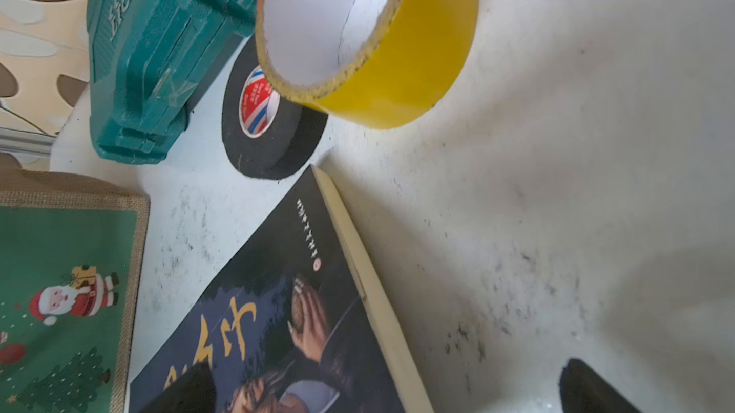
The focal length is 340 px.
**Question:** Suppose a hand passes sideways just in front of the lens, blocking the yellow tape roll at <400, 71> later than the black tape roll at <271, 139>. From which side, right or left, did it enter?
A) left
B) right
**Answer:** A

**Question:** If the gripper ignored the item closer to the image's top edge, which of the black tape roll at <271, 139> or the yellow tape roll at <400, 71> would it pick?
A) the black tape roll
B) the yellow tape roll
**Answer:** A

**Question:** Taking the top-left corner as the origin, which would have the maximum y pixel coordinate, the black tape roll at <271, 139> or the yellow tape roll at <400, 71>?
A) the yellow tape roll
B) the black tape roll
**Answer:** B

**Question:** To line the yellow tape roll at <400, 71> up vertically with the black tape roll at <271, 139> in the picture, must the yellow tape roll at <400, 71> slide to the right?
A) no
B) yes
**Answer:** A

